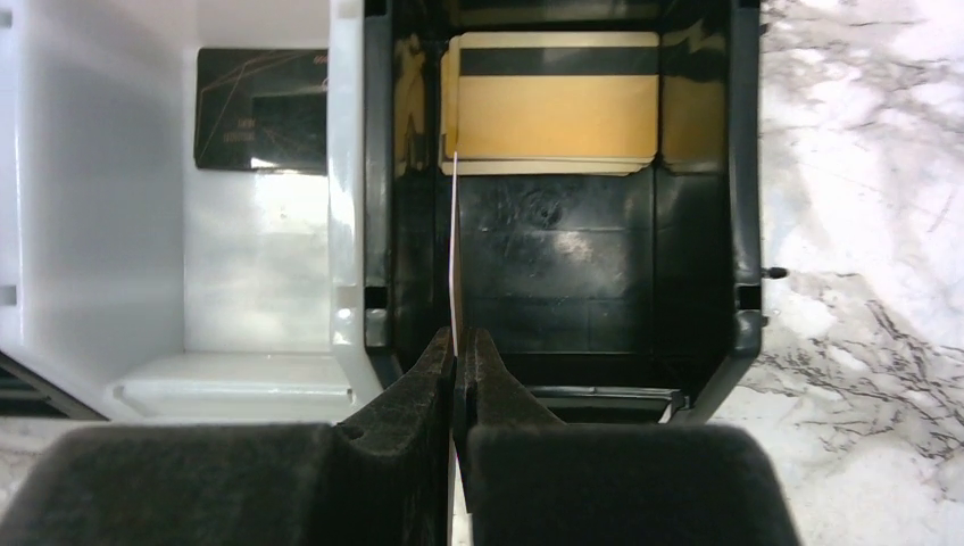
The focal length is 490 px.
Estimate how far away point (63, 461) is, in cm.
3.2
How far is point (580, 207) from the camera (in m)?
0.221
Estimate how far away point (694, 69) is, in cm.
17.3
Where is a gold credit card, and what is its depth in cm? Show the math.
Location: (551, 102)
Endpoints: (548, 32), (548, 173)
Apparent size = 173 − 32 = 141 px
Actual size ≈ 6.0 cm
Depth = focal length × actual size ÷ apparent size = 490 × 6.0 ÷ 141 = 20.9 cm
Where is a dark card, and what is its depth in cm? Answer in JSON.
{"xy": [259, 108], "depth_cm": 22.5}
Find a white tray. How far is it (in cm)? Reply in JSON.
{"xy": [263, 330], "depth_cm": 23.2}
